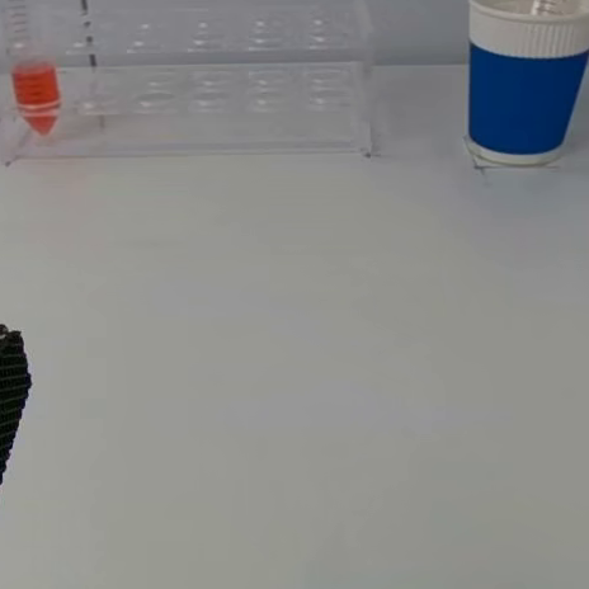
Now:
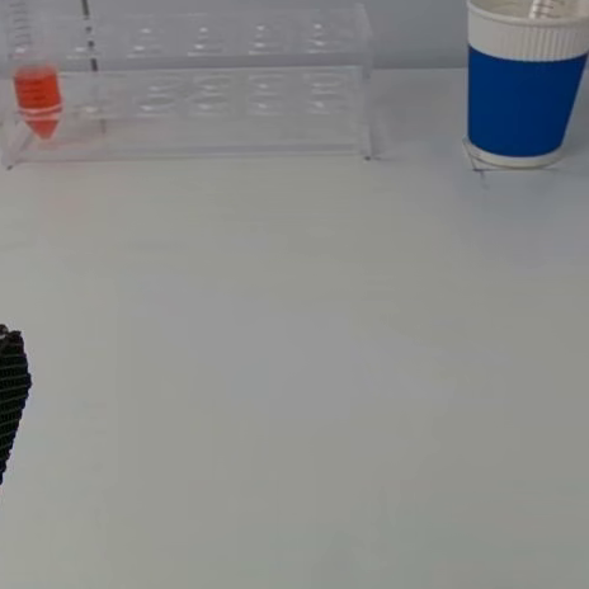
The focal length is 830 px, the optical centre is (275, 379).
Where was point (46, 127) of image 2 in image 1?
[44, 123]
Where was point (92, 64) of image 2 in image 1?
[90, 59]
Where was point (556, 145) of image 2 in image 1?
[558, 142]
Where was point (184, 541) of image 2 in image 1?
[184, 541]
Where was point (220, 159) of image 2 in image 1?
[219, 156]
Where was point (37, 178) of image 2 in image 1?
[35, 174]
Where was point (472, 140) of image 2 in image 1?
[473, 137]
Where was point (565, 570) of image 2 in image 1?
[567, 571]
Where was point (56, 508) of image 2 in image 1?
[54, 507]
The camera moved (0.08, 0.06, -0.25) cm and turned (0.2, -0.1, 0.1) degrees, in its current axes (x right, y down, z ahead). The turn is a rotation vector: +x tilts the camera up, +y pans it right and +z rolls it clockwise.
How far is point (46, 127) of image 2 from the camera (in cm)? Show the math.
In image 1: (44, 123)
Lens distortion: small
Corrected for the turn = (44, 123) rotated by (-0.2, 0.1, -0.1) degrees = (45, 127)
Disparity in x = 45 − 46 = -1 px, too small to triangulate
Estimated depth ≈ 53.0 cm
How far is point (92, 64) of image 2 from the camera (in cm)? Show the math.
In image 1: (90, 59)
Lens distortion: small
Corrected for the turn = (90, 59) rotated by (-0.2, 0.1, -0.1) degrees = (91, 63)
Disparity in x = 91 − 92 = -1 px, too small to triangulate
Estimated depth ≈ 67.8 cm
